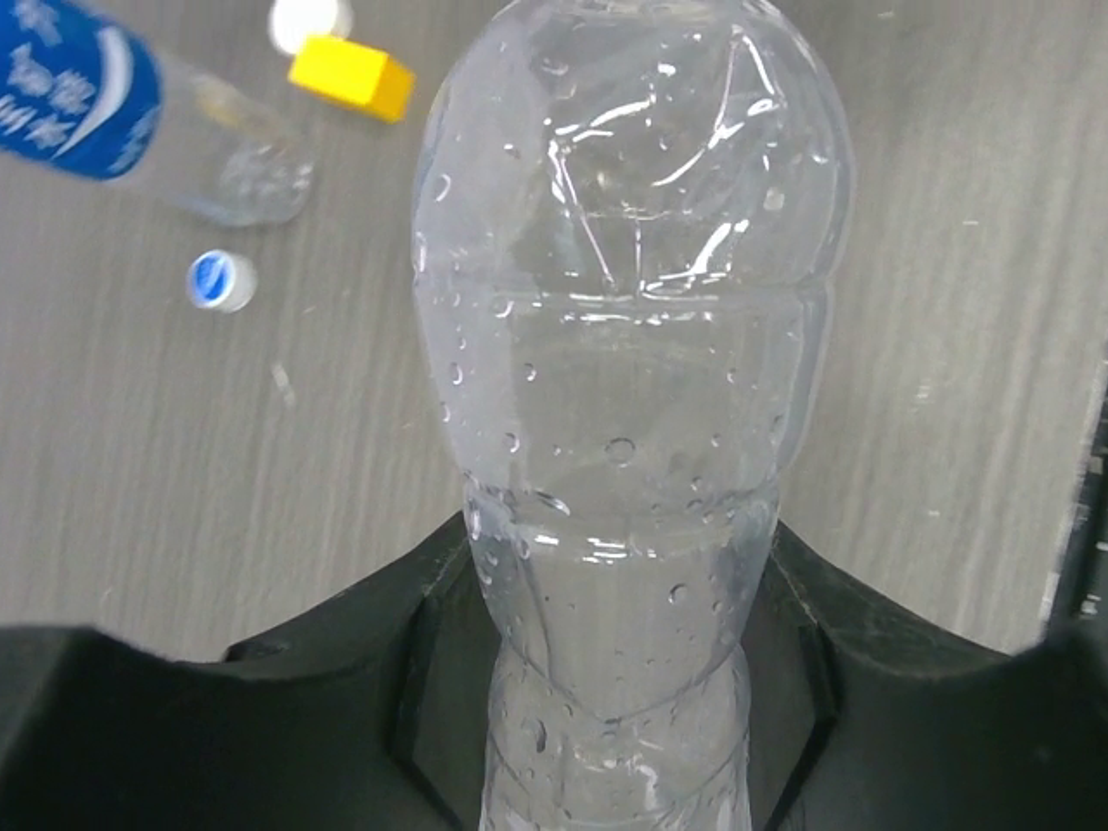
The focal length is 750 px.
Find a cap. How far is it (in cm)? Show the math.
Pixel: (222, 276)
Edge pixels: (187, 275), (256, 286)
Apparent size = √((256 - 187)² + (286 - 275)²) = 70 px
Physical size ≈ 3.6 cm
Depth = focal length · physical size / apparent size = 750 · 3.6 / 70 = 38.6 cm
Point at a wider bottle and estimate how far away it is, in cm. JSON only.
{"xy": [25, 73], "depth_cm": 24.8}
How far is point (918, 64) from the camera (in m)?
0.299
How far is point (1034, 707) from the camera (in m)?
0.043
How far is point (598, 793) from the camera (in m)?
0.119
